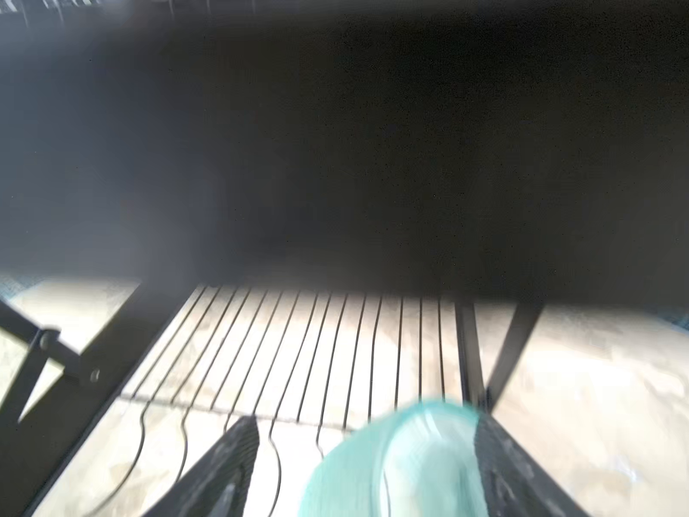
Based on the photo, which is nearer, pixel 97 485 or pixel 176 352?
pixel 97 485

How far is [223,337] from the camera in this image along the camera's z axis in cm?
28.9

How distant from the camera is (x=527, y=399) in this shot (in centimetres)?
21.7

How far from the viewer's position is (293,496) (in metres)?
0.199

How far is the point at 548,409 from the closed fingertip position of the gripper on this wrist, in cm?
19.6

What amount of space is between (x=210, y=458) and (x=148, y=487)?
209 millimetres

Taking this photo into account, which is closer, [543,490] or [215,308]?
[543,490]

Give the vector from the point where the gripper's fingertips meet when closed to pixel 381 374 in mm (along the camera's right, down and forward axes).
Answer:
(25, 41, 149)

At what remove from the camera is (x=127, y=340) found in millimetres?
285

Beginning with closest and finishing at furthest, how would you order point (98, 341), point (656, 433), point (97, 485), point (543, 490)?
point (543, 490) < point (656, 433) < point (97, 485) < point (98, 341)

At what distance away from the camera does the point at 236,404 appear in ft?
0.811

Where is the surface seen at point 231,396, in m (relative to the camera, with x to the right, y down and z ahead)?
(-0.094, 0.108, 0.252)

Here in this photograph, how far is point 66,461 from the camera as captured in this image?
9.16 inches

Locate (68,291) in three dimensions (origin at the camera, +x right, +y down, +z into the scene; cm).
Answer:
(-32.7, 3.7, 37.0)

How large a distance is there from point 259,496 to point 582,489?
0.699 feet

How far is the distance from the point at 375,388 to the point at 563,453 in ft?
0.448

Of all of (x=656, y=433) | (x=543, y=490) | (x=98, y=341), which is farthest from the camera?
(x=98, y=341)

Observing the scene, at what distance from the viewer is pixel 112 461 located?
23.2 cm

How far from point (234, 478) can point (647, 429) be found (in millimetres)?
275

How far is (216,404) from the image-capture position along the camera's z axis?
0.249 metres

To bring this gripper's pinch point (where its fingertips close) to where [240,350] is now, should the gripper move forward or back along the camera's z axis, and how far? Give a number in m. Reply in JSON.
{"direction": "forward", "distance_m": 0.183}

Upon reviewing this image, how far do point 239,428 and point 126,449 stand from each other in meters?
0.223

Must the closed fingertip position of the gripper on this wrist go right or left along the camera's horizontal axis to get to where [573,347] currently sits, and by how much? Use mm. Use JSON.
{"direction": "right", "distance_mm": 191}

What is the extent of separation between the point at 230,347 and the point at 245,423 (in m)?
0.209

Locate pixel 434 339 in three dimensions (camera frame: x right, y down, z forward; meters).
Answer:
(0.083, 0.068, 0.259)

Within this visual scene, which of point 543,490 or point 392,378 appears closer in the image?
point 543,490

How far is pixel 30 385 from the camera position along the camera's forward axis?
20.0 centimetres
